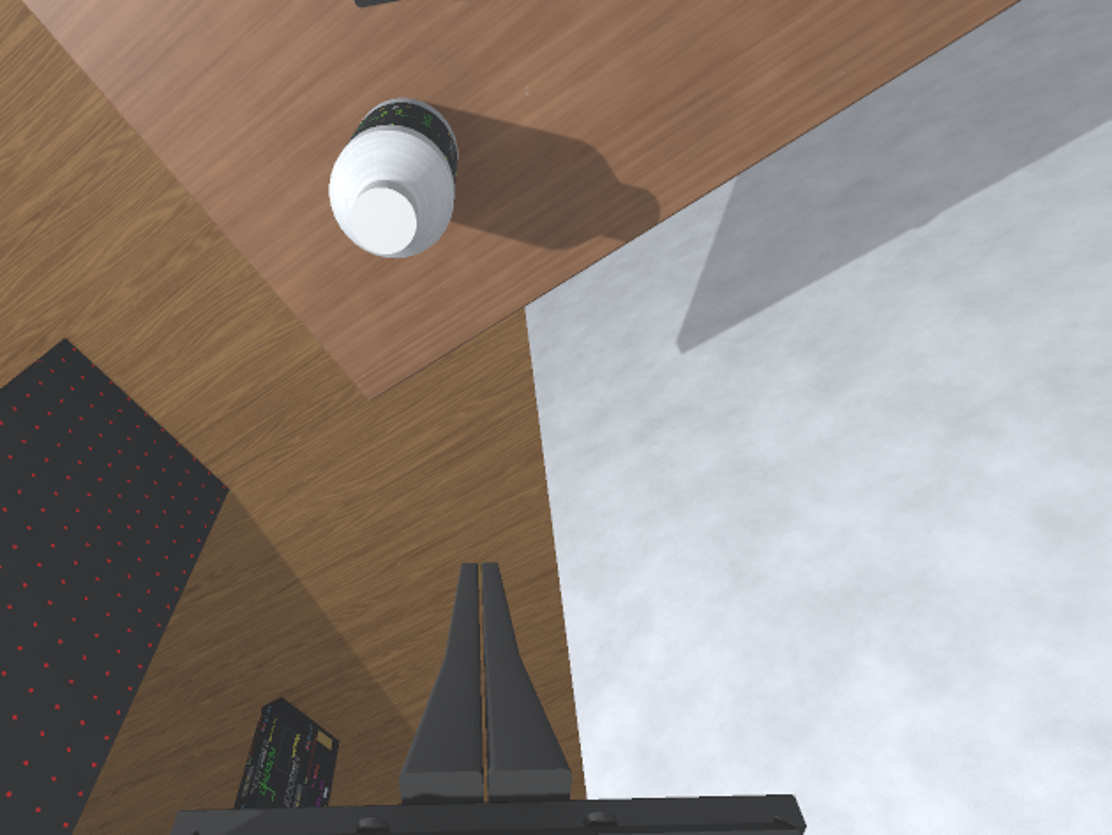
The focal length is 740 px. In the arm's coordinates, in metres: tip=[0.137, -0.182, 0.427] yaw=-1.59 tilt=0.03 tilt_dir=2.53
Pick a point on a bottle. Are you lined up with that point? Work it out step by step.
Bottle: pixel (396, 179)
Going straight down, the gripper lands at: (479, 182)
Error right in the picture: about -0.038 m
Error up in the picture: about 0.031 m
Picture right, in the arm's axes = (cos(yaw), sin(yaw)) = (cos(-1.59), sin(-1.59)) = (-0.019, -1.000)
Picture up, in the arm's axes = (-sin(yaw), cos(yaw)) = (1.000, -0.019)
Move = error right * picture right + error up * picture up = -0.038 * (-0.019, -1.000) + 0.031 * (1.000, -0.019) = (0.032, 0.037) m
Target = tip + move = (0.137, -0.182) + (0.032, 0.037) = (0.169, -0.145) m
Distance to move = sqrt(0.032^2 + 0.037^2) = 0.049 m
Lined up (within 0.02 m)? 0.049 >= 0.02, so no
